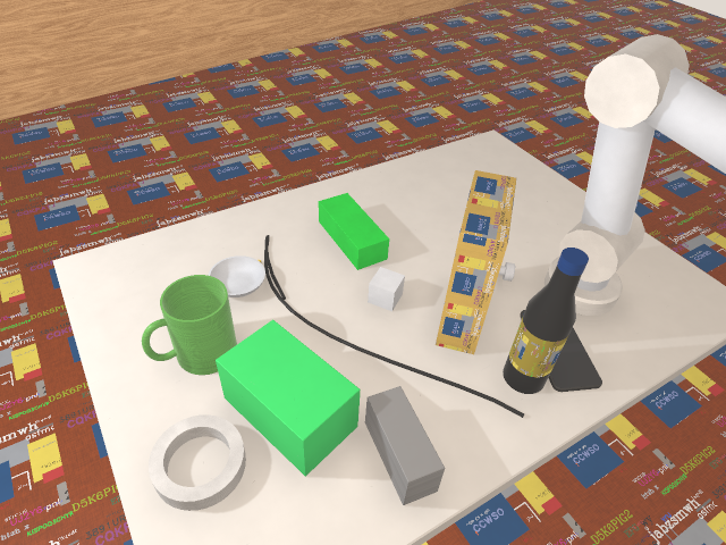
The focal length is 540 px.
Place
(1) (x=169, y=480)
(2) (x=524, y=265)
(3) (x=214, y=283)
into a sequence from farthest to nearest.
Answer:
1. (2) (x=524, y=265)
2. (3) (x=214, y=283)
3. (1) (x=169, y=480)

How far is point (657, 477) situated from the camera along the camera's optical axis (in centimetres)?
142.7

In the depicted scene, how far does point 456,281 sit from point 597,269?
9.59 inches

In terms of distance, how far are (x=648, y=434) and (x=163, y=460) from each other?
138.8cm

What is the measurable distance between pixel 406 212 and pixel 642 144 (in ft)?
1.45

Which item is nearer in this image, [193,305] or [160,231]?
[193,305]

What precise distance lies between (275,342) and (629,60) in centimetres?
54.3

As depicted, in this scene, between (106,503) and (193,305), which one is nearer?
(193,305)

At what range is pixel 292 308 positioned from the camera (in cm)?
83.6

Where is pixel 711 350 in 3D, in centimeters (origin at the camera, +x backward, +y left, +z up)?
(-83.3, -54.0, -12.0)

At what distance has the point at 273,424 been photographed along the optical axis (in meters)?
0.63

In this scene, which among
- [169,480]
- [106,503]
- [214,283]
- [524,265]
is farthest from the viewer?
[106,503]

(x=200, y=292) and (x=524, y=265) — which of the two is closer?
(x=200, y=292)

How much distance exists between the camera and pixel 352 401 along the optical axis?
638 mm

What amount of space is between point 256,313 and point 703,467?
1335 millimetres

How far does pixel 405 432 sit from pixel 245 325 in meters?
0.31

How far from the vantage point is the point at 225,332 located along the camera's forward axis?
71.7cm

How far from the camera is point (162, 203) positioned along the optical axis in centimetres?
218.5

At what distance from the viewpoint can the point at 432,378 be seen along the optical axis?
755mm

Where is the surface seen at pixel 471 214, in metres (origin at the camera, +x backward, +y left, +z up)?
(-0.680, -0.137, 0.074)

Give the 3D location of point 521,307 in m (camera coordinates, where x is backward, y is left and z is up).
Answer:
(-0.867, -0.255, -0.056)

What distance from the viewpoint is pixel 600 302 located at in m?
0.84

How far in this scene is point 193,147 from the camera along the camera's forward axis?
250.7 cm
